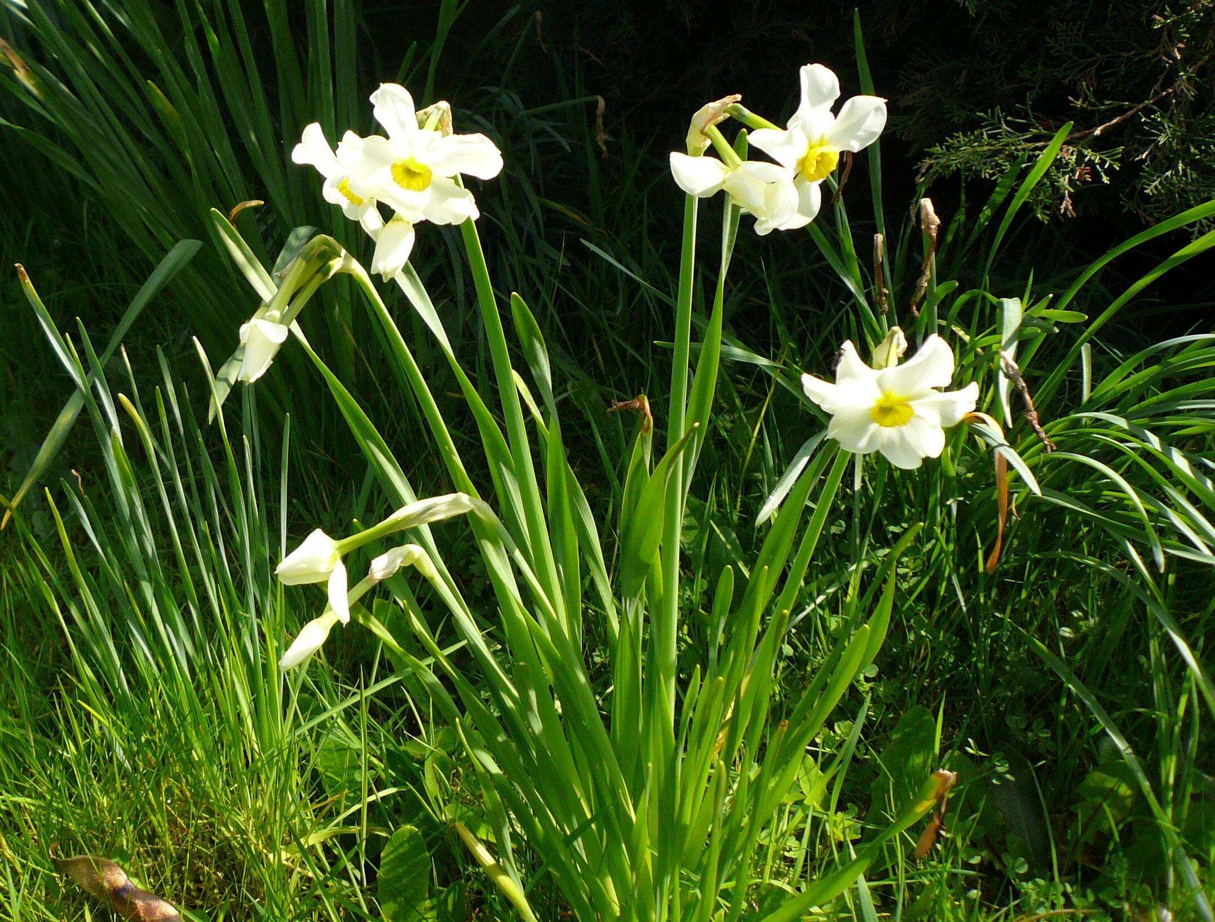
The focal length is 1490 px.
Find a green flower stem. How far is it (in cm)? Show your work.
Pixel: (515, 424)
Edges: (468, 220), (566, 628)
Size in pixels = √((566 - 468)² + (628 - 220)²) = 420 px
True size ≈ 13.5 cm
Depth = focal length × true size / size in pixels = 1490 × 13.5 / 420 = 47.9 cm
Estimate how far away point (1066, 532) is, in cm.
64.4
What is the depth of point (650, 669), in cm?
47.3
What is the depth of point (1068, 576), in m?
0.647
